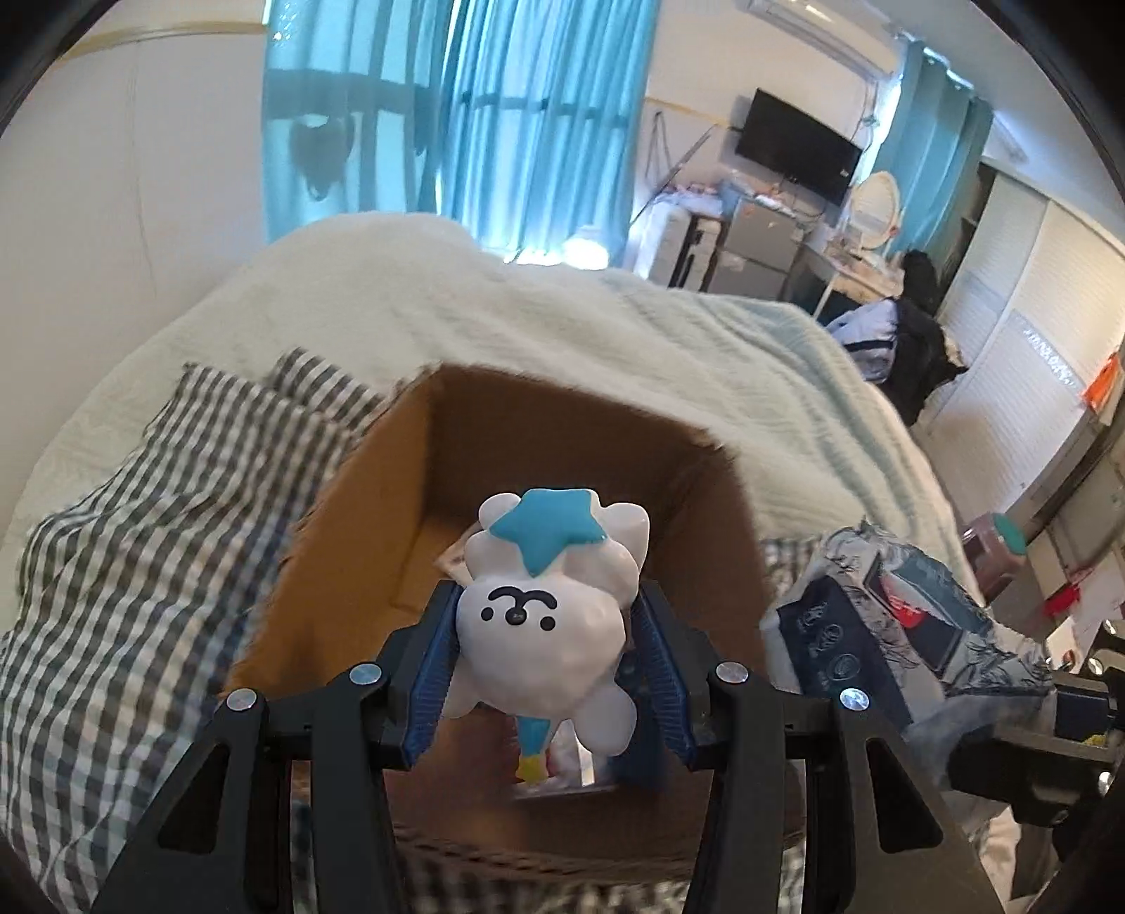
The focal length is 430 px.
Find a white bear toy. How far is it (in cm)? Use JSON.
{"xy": [553, 563], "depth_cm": 10.4}
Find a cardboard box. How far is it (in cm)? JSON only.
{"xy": [463, 436], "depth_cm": 31.5}
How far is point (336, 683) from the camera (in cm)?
7.3
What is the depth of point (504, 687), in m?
0.093
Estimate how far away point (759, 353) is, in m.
0.669
